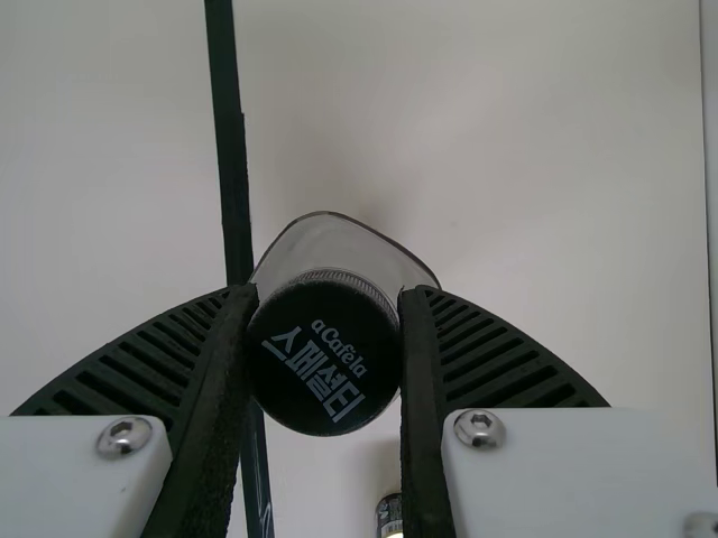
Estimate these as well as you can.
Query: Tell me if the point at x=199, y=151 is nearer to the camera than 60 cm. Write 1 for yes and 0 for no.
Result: 1
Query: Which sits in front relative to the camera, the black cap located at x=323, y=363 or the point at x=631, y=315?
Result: the black cap located at x=323, y=363
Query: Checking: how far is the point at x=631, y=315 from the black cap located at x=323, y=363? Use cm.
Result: 26.6 cm
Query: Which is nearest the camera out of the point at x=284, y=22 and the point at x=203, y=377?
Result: the point at x=203, y=377
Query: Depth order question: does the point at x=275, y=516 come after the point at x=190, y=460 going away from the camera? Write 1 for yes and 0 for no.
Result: 1
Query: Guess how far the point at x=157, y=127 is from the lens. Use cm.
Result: 28.9 cm
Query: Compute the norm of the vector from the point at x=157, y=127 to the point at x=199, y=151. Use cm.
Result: 3.2 cm
